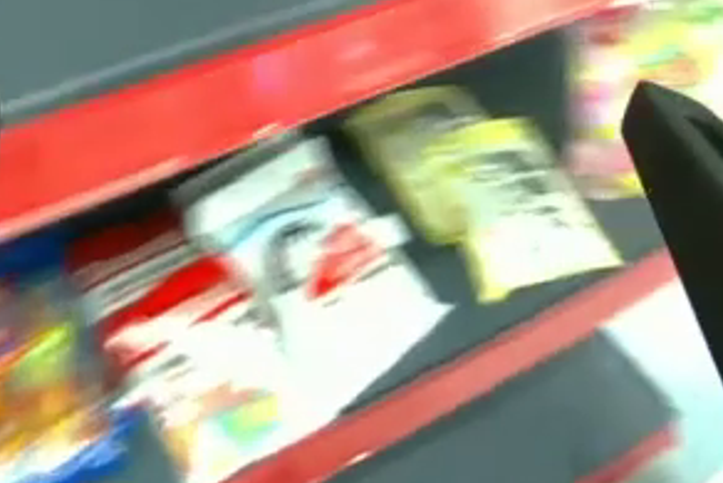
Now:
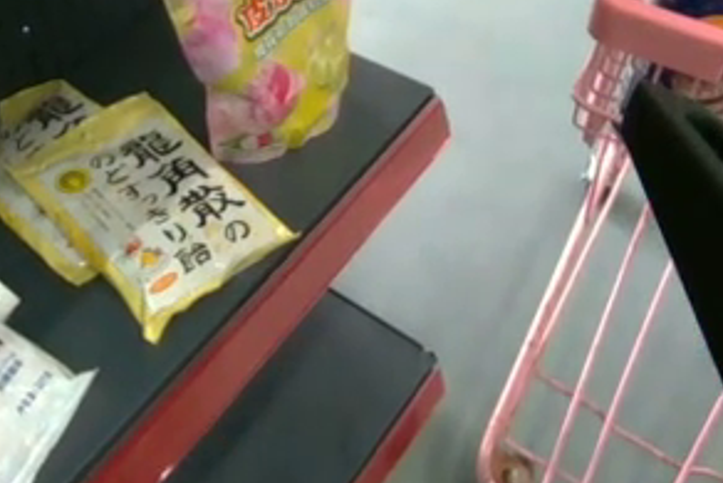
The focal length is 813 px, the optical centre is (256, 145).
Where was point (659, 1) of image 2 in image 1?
out of view
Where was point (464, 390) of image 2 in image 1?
[690, 453]
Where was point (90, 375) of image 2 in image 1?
[450, 306]
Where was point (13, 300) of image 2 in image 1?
[407, 236]
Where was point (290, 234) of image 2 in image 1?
[616, 260]
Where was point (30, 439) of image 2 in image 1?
[399, 334]
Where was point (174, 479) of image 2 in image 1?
[427, 418]
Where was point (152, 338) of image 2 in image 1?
[493, 299]
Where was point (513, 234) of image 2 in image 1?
out of view
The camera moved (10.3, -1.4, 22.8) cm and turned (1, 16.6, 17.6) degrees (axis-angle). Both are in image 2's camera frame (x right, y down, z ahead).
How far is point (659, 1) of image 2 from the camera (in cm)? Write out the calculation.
Same point in image 1: out of view, so can't triangulate
Depth ~ 47.6 cm
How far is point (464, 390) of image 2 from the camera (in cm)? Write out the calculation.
Same point in image 1: (690, 453)
Lens distortion: small
Corrected for the turn = (690, 453) rotated by (-1, -16.6, -17.6) degrees = (490, 337)
Parallax in y = 337 - 390 = -53 px
Pixels from centre = 337 - 145 = 192 px
Depth = (focal length * move down - pixels from centre * move ahead) / parallax = (813 * (-1.4) - 192 * 22.8) / (-53) = (-1138.2 - 4377.6) / (-53) = -5515.8 / (-53) = 104.1 cm
